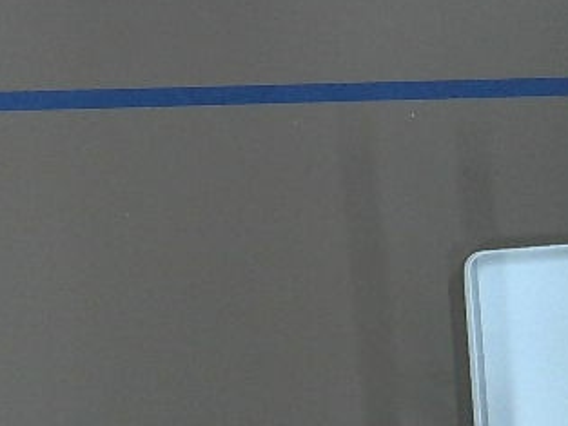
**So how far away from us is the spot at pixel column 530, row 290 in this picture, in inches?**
18.4 inches

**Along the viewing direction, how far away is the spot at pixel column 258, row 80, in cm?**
44.8 centimetres

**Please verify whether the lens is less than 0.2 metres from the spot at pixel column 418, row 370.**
No

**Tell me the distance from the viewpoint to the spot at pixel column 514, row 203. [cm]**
46.7 centimetres

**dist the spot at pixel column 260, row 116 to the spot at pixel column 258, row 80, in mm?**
19 millimetres

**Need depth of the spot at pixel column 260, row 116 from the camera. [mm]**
448 millimetres

